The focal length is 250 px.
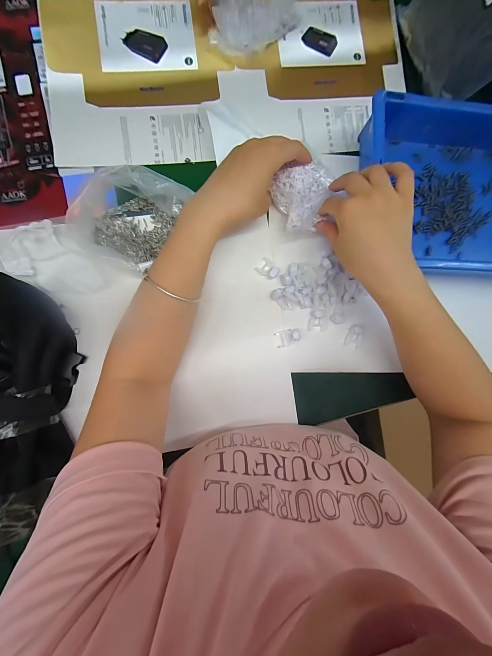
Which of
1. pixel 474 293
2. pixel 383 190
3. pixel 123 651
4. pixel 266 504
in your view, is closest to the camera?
pixel 123 651

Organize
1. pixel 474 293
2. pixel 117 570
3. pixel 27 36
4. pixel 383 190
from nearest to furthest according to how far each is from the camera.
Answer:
1. pixel 117 570
2. pixel 383 190
3. pixel 27 36
4. pixel 474 293

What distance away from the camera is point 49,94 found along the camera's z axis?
331 mm

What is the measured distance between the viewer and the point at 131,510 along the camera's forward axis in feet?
0.585

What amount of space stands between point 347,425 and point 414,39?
23.94 inches

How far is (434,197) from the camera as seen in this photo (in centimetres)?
34.7

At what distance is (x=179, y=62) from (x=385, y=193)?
347 mm

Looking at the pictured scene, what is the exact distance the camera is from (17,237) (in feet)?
0.939

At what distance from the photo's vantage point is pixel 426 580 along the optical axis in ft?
0.583

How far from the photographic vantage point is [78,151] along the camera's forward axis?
0.334 m

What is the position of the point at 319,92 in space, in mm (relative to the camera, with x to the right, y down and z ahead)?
(106, -343, 369)

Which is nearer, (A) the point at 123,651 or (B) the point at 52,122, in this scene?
(A) the point at 123,651

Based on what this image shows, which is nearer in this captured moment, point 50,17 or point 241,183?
point 241,183

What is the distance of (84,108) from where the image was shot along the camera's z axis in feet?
1.099

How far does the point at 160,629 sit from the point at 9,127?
0.529 m

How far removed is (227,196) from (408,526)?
13.02 inches

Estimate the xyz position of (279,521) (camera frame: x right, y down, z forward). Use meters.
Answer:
(0.028, 0.162, 0.212)

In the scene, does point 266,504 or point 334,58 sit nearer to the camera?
point 266,504

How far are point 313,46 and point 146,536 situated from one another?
0.610m

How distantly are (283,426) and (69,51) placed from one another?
1.861 feet

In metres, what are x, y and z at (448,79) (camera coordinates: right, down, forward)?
(0.272, -0.333, 0.340)

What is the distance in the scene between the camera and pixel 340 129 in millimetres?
370

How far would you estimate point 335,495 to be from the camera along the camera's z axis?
233 mm
